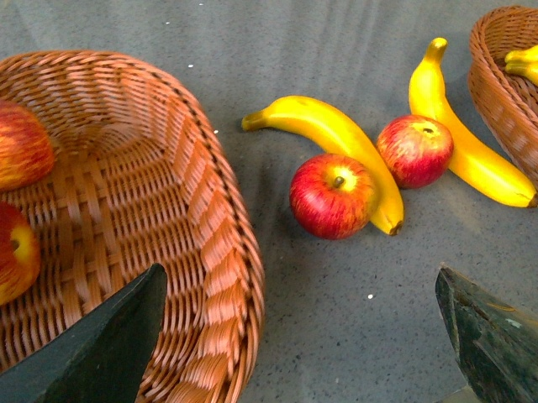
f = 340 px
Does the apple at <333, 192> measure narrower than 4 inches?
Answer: Yes.
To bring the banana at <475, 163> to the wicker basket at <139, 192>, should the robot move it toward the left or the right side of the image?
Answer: Left.
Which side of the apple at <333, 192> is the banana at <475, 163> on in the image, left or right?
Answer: Right.
